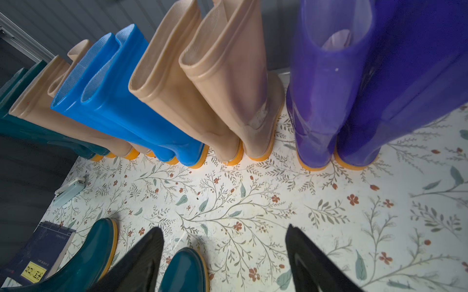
**Question:** Placing cropped thumbnails of the back-corner beige boot at x=160, y=84 and the back purple boot at x=327, y=63 side by side in their original left-to-right order, which would be at the left end, the back-corner beige boot at x=160, y=84 or the back purple boot at x=327, y=63?
**Answer:** the back-corner beige boot

**Question:** If the back-corner beige boot at x=160, y=84 and the back purple boot at x=327, y=63 traded places in a tray, with the back-corner beige boot at x=160, y=84 moving to where the back purple boot at x=327, y=63 is, which way in the image would the back-corner beige boot at x=160, y=84 move, left or right?
**Answer:** right

**Question:** If someone wrongly assumed the back purple boot at x=327, y=63 and the back-corner beige boot at x=160, y=84 were equally far from the camera, would they underestimate or overestimate how big the back purple boot at x=327, y=63 is compared with the back-corner beige boot at x=160, y=84?
**Answer:** overestimate

